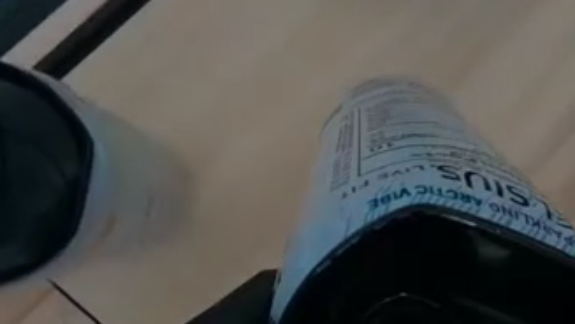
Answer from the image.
From the camera, how far is the pale can at pixel (436, 219)?
A: 1.9 inches B: 3.0 inches
B
From the camera, how far is the point at (350, 201)?
A: 10.4 inches B: 2.1 inches C: 3.6 inches D: 6.1 inches
C
From the camera, how far is the point at (361, 148)?
A: 2.1 inches B: 4.6 inches C: 1.0 inches D: 10.0 inches
B
From the camera, how far is the point at (118, 259)?
A: 11.7 inches B: 5.8 inches C: 23.6 inches
A
